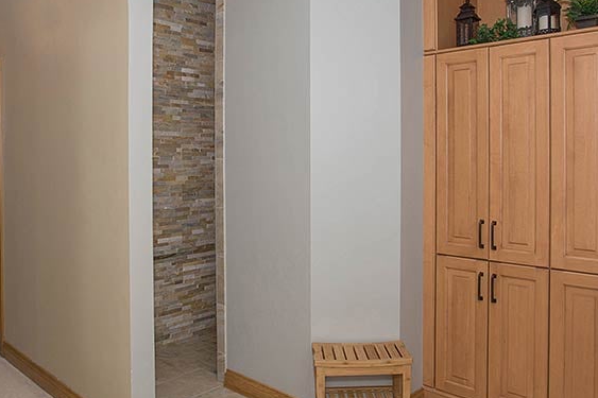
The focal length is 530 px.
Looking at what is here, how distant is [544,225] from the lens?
8.89 feet

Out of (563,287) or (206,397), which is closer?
(563,287)

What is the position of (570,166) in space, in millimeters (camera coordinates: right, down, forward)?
(1358, -171, 2611)

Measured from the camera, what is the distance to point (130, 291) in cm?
268

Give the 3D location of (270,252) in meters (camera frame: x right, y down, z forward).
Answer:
(-0.17, 0.30, 3.18)

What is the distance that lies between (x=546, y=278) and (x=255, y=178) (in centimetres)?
169

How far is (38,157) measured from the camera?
11.1ft

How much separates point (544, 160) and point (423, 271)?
3.08 ft

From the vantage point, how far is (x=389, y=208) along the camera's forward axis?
2.94 m

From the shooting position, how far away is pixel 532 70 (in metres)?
2.67

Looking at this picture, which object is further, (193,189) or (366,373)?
(193,189)

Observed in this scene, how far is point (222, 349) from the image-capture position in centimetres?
355

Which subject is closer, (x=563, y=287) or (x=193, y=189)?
(x=563, y=287)

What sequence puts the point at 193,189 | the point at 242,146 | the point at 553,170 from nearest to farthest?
the point at 553,170 < the point at 242,146 < the point at 193,189

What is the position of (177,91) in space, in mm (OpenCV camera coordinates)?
(-958, -860, 4129)

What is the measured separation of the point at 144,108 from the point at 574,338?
2.43 m

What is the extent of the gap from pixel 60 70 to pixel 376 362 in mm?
2442

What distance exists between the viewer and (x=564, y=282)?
8.78ft

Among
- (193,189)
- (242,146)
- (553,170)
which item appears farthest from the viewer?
(193,189)

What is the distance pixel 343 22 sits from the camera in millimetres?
2844

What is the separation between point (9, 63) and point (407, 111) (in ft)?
9.33

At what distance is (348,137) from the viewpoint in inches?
114

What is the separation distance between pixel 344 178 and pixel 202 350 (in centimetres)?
203
